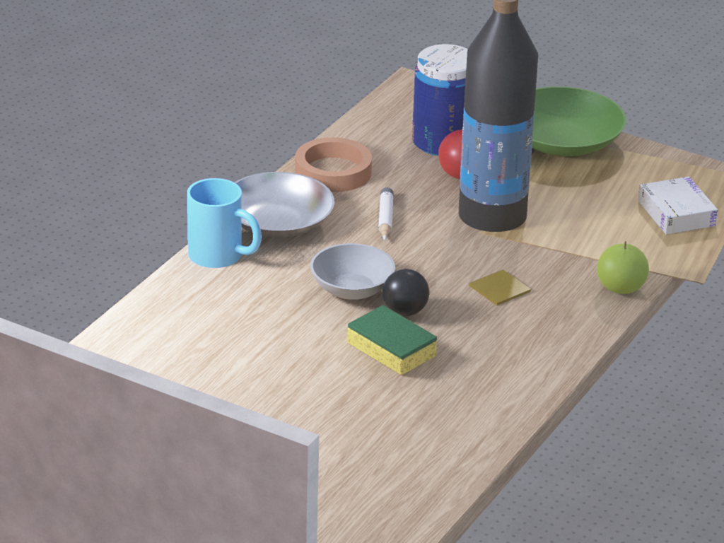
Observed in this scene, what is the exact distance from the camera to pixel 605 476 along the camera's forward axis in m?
4.032

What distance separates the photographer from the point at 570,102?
3502mm

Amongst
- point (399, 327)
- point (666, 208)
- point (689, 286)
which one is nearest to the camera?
point (399, 327)

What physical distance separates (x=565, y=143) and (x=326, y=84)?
167.9 cm

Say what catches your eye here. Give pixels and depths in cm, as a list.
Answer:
- sponge (392, 339): 300.3 cm
- jar (438, 95): 336.1 cm

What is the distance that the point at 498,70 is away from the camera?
3.133 meters

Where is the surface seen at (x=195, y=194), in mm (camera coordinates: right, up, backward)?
(-206, 96, -3176)

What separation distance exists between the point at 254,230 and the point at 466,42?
2.170 metres

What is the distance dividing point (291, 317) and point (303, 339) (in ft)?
0.154

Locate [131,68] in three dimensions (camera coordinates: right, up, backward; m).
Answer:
(-0.457, 0.403, -5.107)

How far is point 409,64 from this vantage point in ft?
16.900

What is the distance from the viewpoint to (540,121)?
3.487 metres

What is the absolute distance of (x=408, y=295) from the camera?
3.060 m

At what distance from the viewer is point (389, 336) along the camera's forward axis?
300.8 centimetres

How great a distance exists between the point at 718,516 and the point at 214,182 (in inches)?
46.12

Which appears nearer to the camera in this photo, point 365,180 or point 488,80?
point 488,80

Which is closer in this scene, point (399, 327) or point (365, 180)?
point (399, 327)

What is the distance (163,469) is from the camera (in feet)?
8.038
